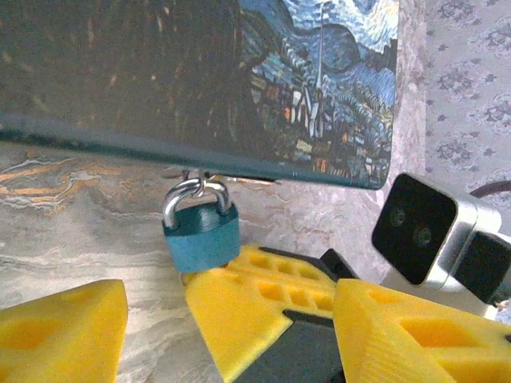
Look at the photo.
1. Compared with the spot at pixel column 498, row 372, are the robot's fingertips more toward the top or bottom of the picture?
top
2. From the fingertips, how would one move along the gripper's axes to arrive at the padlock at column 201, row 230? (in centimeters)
left 0.9, up 0.4, forward 2.5
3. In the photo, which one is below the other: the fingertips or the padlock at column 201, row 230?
the fingertips
